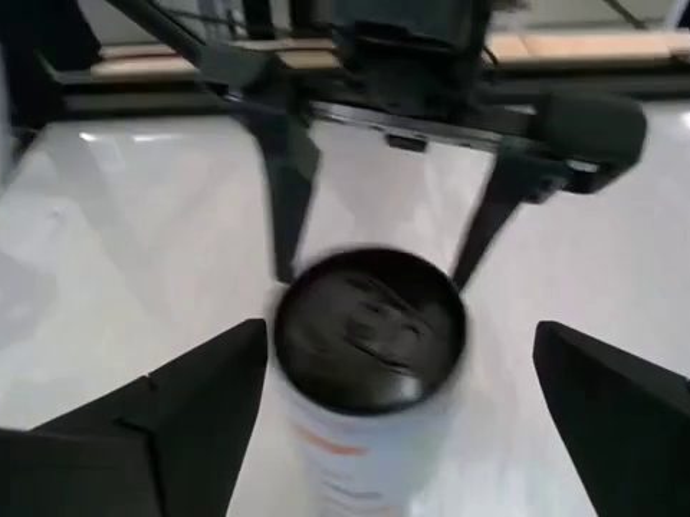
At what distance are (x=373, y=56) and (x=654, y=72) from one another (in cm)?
49.3

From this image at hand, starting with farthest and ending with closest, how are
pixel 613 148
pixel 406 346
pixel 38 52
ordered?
pixel 38 52, pixel 613 148, pixel 406 346

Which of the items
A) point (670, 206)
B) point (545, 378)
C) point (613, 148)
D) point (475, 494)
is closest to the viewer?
point (545, 378)

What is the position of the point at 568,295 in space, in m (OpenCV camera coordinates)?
(0.159, 0.026, 0.325)

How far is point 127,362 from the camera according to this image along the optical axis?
1.008 ft

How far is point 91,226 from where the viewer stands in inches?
15.91

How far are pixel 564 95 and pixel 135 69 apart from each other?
53.9 centimetres

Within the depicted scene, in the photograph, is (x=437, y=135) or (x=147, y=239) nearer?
(x=437, y=135)

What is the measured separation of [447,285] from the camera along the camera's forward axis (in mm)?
129

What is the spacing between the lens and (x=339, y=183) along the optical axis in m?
0.428

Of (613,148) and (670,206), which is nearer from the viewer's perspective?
(613,148)

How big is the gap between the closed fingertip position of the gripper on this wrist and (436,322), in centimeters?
1.8

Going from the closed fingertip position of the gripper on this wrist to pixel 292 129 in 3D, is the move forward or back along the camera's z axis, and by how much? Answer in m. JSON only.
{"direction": "forward", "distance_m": 0.094}

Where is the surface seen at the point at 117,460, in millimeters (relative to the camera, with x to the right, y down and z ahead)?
(-25, 23, 52)

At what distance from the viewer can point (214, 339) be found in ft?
0.301

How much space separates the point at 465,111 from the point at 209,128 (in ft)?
1.220

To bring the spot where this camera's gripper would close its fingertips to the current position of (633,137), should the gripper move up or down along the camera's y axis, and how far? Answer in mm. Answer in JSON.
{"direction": "up", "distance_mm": 64}

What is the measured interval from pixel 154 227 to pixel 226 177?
8.4 cm

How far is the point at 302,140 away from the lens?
0.689 feet

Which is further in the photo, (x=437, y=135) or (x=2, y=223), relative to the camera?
(x=2, y=223)

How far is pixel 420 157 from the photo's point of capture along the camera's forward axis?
0.450m

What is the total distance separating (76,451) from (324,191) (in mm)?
382

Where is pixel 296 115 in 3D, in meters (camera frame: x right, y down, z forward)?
(-0.021, -0.063, 0.205)

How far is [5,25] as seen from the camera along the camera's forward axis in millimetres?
450

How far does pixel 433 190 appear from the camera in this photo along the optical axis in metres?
0.414

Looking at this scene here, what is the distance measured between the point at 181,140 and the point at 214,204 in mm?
122

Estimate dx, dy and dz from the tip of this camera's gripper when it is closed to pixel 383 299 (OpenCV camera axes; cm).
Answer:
(-0.4, -0.8, 2.0)
